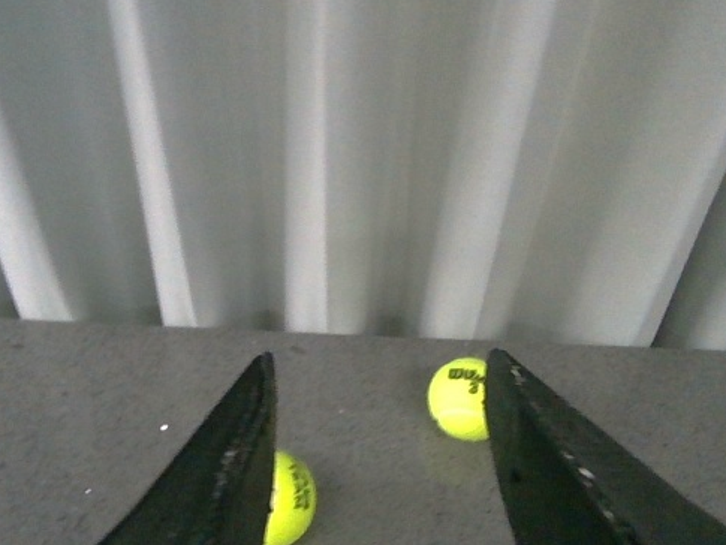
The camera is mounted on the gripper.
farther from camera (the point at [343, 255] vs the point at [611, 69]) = point at [343, 255]
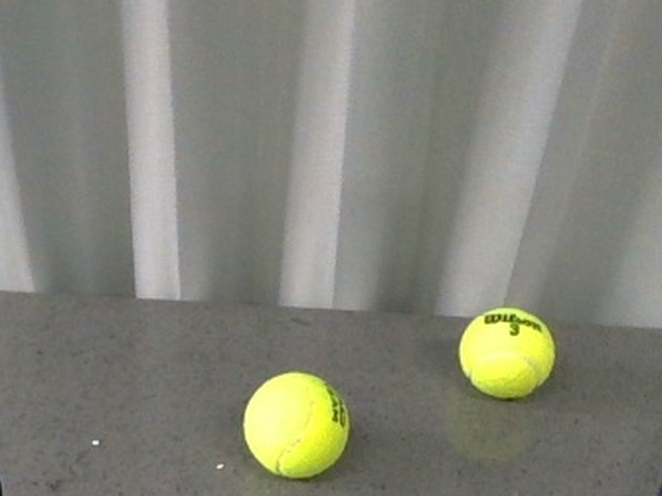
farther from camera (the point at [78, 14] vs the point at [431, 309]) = point at [431, 309]
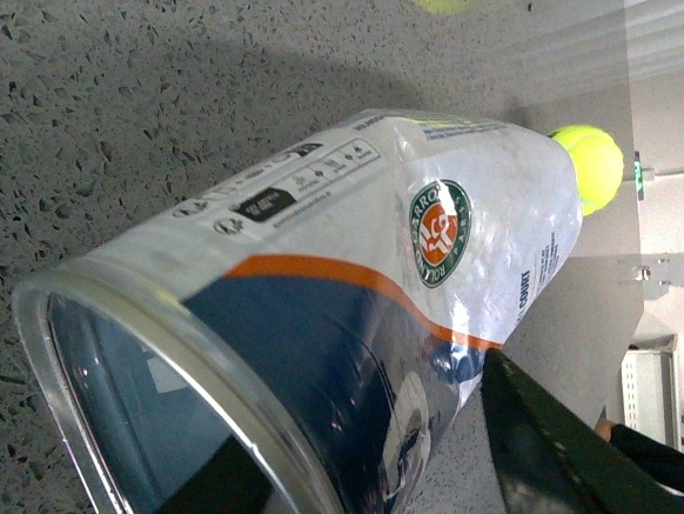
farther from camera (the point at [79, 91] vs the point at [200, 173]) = point at [200, 173]
